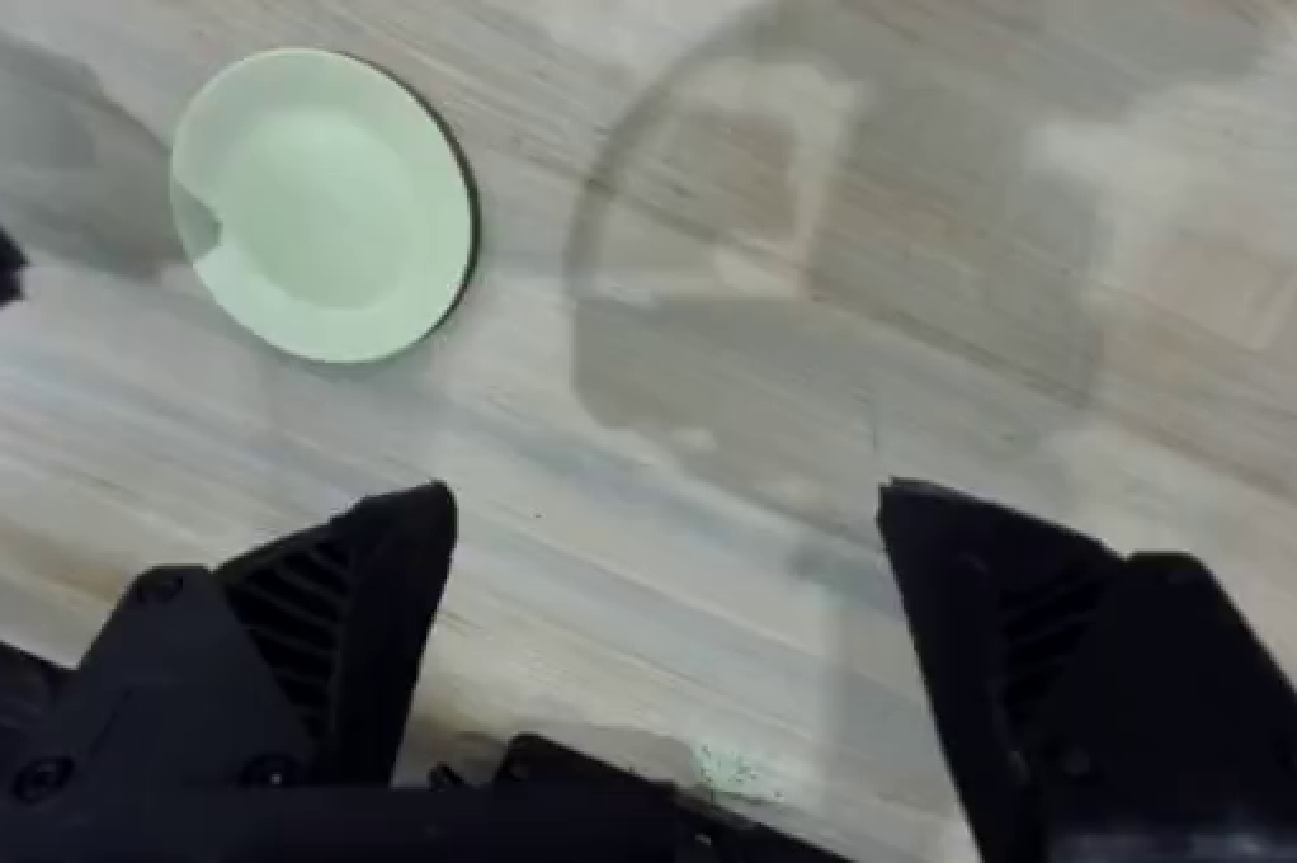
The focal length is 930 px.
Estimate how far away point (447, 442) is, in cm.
38.5
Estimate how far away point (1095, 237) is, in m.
0.330
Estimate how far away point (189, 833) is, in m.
0.100
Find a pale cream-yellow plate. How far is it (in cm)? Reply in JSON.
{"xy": [321, 178], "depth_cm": 34.4}
